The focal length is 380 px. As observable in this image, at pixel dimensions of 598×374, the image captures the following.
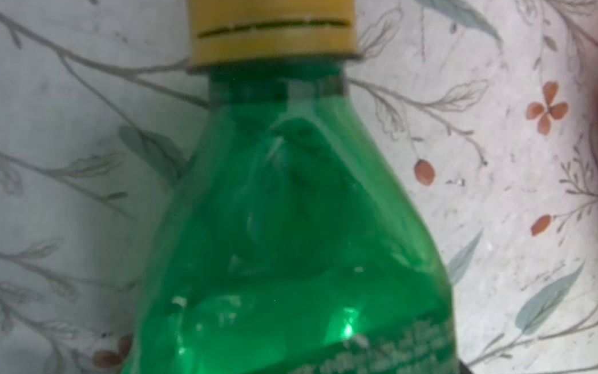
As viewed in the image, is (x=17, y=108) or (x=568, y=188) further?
(x=568, y=188)

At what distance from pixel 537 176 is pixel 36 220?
5.32 inches

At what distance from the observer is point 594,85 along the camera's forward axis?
0.371ft

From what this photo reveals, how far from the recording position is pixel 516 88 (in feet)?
0.348

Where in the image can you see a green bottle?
(288, 294)

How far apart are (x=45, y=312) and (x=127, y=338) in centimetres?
1.9

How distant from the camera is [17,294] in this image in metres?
0.088

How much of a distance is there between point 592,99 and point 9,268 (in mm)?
161

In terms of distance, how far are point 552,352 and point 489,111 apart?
0.316 ft

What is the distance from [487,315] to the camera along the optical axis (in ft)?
0.430

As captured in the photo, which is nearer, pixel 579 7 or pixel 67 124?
pixel 67 124

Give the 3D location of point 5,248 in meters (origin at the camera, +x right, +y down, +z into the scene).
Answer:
(-0.063, 0.012, 0.084)

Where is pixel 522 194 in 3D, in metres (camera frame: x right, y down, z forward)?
(0.069, 0.002, 0.119)

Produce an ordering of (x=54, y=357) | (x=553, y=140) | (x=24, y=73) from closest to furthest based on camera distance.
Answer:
1. (x=24, y=73)
2. (x=54, y=357)
3. (x=553, y=140)

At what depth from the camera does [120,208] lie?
3.47 inches

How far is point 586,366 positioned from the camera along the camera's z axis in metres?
0.155

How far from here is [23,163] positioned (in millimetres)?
80

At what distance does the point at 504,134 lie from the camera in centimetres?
11.0
